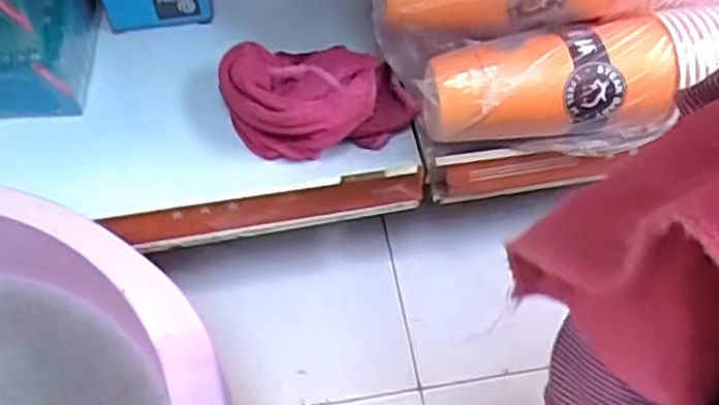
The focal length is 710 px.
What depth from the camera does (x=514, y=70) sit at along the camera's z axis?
1.576ft

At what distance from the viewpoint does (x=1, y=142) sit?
556 millimetres

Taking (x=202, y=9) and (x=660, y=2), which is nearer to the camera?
(x=660, y=2)

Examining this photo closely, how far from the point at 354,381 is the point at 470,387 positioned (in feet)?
0.296

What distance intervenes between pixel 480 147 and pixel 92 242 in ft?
0.892

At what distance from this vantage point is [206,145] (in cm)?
55.5

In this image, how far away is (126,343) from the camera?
0.479 m

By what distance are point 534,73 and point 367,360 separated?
0.252 m

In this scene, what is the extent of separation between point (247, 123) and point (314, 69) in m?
0.063

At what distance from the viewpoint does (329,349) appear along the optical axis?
0.567 meters

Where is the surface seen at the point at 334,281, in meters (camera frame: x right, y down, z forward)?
(-0.021, 0.065, 0.588)

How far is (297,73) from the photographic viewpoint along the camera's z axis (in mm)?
529

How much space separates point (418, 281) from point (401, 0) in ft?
0.751

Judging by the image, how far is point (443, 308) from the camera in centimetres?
58.0

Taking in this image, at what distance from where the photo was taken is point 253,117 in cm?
51.2

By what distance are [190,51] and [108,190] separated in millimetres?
134

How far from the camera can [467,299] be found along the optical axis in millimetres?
579

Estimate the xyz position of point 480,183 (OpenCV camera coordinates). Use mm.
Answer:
(92, -15, 543)

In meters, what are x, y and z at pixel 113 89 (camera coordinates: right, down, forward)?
(-0.199, -0.091, 0.576)

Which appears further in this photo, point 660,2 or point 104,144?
point 104,144

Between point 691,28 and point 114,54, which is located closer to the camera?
point 691,28
